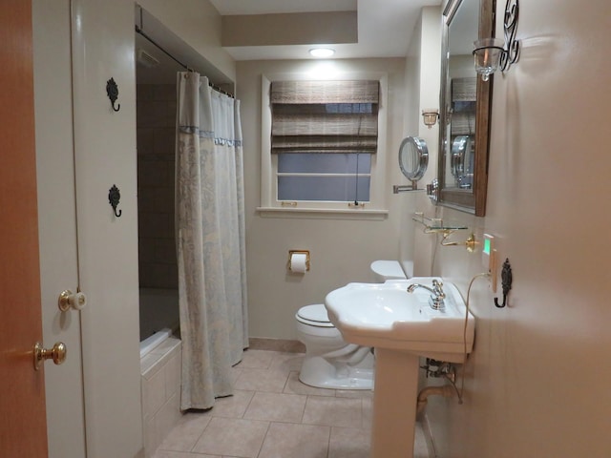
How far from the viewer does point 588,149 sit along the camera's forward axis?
751 mm

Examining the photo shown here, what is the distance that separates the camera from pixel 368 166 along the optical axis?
3.36 m

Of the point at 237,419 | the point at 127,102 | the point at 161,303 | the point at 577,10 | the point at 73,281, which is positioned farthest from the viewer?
the point at 161,303

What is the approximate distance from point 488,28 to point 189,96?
65.2 inches

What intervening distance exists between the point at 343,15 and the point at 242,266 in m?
1.92

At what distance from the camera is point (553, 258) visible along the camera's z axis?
0.88 metres

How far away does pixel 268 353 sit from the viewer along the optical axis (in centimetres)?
345

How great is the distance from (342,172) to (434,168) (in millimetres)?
1150

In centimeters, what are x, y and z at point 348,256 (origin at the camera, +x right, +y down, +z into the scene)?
(34, 22, 338)

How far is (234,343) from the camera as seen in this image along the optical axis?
3152 millimetres

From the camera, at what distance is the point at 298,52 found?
10.3 feet

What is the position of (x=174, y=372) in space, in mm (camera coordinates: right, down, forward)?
(-736, 805, 2395)

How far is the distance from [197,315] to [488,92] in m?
1.92

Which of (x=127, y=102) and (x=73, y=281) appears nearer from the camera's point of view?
(x=73, y=281)

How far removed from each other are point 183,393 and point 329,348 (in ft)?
3.14

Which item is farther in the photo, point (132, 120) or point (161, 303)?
point (161, 303)

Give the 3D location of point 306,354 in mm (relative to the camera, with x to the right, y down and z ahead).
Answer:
(10, 874, 2975)

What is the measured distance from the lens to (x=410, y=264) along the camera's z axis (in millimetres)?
2650

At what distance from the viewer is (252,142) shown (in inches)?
134

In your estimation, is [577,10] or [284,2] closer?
[577,10]

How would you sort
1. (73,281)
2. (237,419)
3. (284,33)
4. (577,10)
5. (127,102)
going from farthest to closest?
(284,33), (237,419), (127,102), (73,281), (577,10)

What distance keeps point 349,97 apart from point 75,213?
2286mm

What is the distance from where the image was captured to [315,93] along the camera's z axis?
3.27 meters
